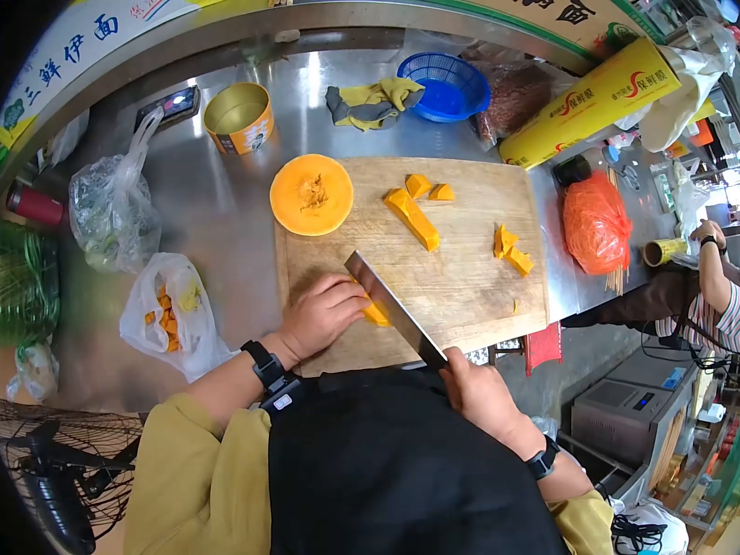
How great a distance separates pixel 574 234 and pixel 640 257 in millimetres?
480

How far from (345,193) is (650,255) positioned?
39.72 inches

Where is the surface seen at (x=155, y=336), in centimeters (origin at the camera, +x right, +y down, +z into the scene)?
(-35.6, 9.2, 36.2)

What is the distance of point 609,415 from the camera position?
1.036 metres

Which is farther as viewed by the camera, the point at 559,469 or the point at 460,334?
the point at 460,334

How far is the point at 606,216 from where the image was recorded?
0.456 m

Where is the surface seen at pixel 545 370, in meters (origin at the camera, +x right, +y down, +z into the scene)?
(1.074, 0.576, 1.453)

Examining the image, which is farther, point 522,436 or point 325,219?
point 325,219

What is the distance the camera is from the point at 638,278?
24.23 inches

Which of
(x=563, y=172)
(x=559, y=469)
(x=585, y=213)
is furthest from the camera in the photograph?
(x=563, y=172)

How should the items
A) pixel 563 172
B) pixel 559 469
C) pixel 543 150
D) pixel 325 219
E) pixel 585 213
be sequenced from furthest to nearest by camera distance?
pixel 563 172 → pixel 585 213 → pixel 543 150 → pixel 325 219 → pixel 559 469

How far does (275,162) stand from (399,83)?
0.860 ft

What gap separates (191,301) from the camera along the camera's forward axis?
34.0 cm

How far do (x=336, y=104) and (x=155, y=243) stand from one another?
39.6cm

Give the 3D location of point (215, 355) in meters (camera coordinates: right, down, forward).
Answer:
(-0.243, 0.119, 0.387)

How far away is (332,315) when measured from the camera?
1.119 ft

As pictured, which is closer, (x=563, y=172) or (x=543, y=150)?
(x=543, y=150)

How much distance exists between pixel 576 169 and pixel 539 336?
32.40 inches

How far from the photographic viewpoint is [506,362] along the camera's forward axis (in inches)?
55.35

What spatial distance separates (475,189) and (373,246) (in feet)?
0.700

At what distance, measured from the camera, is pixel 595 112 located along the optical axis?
27.9 cm

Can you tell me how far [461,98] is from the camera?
0.497m

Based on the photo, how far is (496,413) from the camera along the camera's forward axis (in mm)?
266
